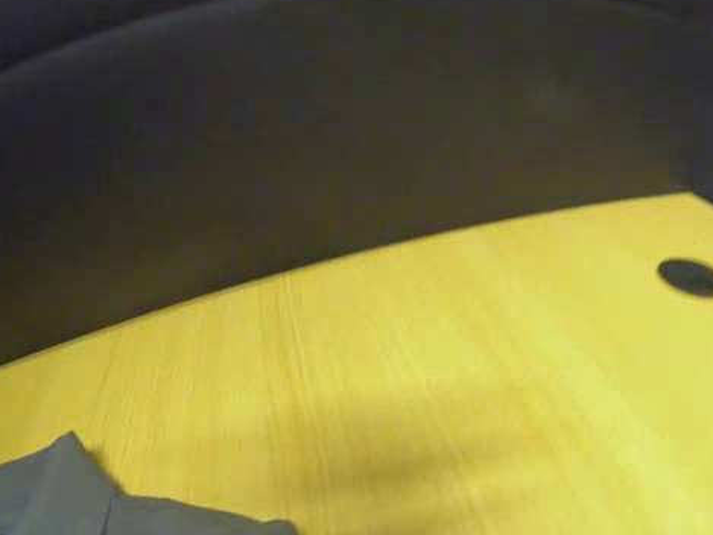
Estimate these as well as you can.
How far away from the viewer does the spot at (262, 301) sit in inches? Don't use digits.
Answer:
Fourteen inches.
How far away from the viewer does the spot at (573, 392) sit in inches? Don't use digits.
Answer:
Nine inches.
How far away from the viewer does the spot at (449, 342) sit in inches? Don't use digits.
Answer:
Eleven inches.
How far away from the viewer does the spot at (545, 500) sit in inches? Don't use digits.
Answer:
Seven inches.
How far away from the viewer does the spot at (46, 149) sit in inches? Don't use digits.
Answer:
Ten inches.
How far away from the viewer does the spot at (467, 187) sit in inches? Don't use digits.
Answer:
Fifteen inches.
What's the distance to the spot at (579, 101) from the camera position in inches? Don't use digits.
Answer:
Thirteen inches.
